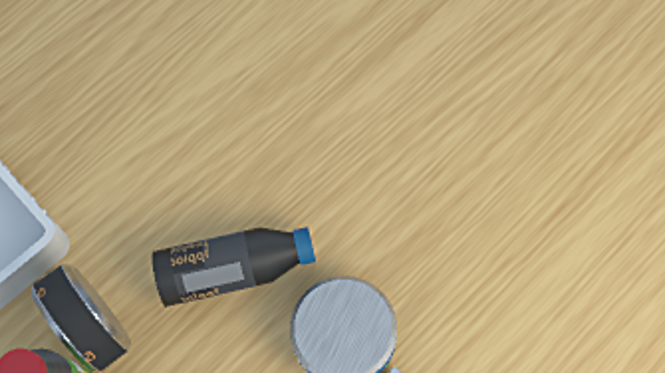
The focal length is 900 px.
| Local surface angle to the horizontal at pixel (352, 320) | 0° |
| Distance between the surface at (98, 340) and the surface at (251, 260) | 0.130 m |
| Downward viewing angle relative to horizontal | 70° |
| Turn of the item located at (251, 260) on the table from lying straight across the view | 13° |
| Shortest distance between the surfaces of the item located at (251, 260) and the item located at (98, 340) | 0.037 m |
